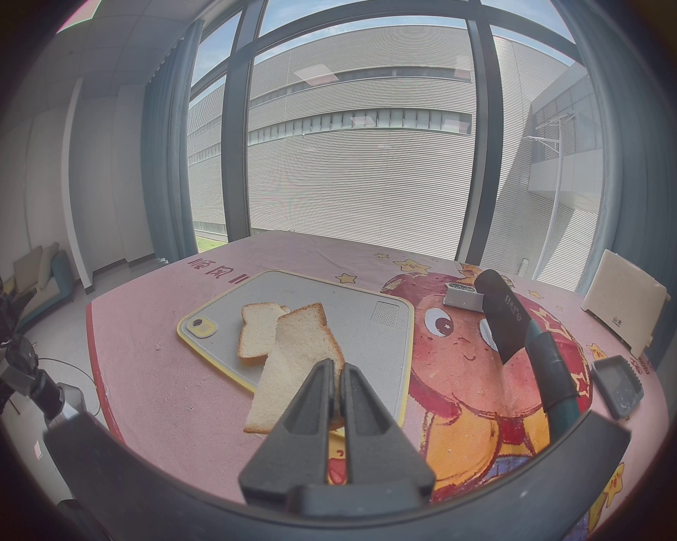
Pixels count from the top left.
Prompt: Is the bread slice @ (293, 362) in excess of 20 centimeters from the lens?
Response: no

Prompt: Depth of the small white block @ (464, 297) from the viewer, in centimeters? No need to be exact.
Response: It's 24 centimeters away.

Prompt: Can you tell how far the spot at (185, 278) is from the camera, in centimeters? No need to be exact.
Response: It's 29 centimeters away.

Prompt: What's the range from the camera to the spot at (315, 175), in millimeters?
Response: Depth: 912 millimeters.

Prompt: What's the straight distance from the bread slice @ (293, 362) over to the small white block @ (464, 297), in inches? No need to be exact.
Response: roughly 10 inches

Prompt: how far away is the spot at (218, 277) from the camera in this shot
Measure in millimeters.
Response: 299 millimeters or so.

